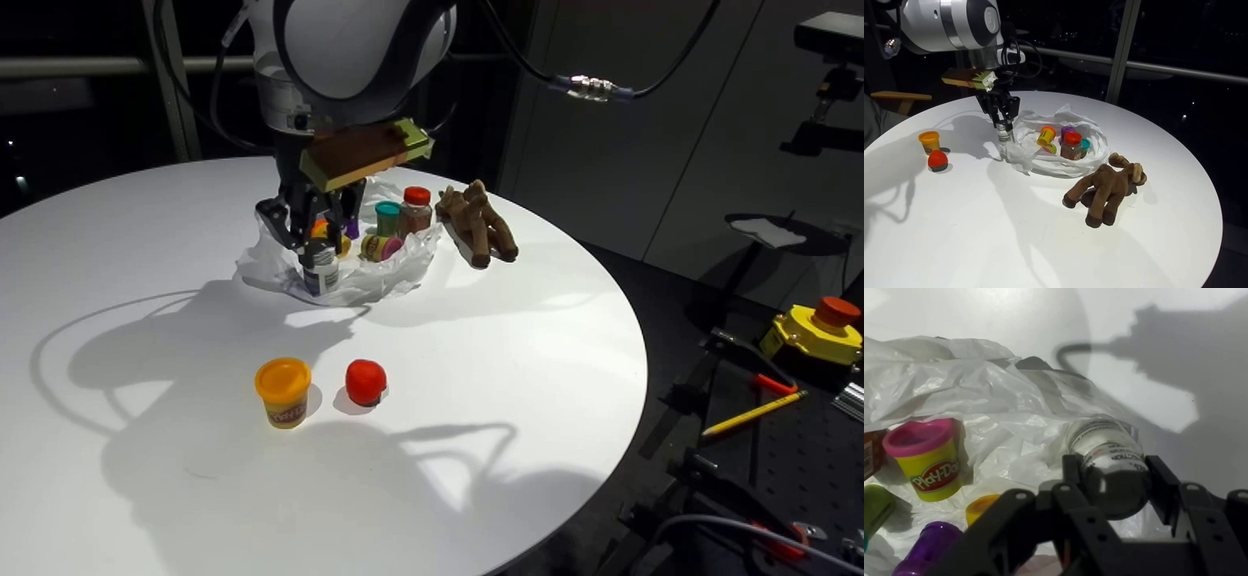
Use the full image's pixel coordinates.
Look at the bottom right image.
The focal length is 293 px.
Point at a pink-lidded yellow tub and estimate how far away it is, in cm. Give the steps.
Location: (929, 460)
Edges: (919, 421), (927, 501)
Span in the image = sqrt((927 - 919)^2 + (501 - 421)^2) = 80 px
Real span ≈ 6.3 cm
Depth = focal length * real span / span in the image = 293 * 6.3 / 80 = 23.1 cm
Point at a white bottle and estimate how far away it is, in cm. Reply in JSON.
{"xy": [1109, 448], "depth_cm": 15.9}
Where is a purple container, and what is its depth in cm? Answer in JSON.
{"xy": [929, 548], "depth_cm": 26.3}
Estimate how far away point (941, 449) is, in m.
0.22
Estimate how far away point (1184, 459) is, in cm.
23.8
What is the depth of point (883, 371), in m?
0.19
